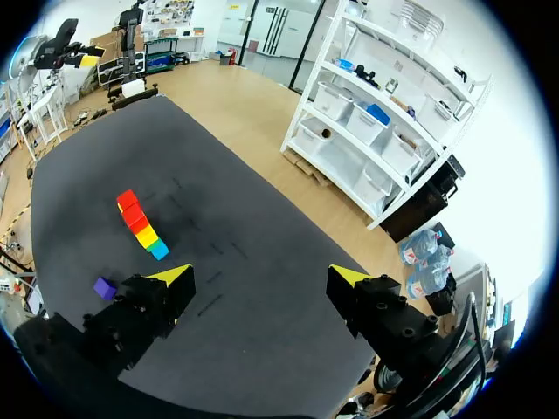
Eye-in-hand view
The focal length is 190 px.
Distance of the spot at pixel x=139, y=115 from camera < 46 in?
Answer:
Yes
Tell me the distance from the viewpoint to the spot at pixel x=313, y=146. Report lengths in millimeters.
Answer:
I'd say 1497 mm.
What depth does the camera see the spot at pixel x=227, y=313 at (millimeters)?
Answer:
Around 280 mm.
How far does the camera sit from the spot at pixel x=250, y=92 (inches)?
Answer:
Its depth is about 94.0 in.
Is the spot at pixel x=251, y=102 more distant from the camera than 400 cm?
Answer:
No
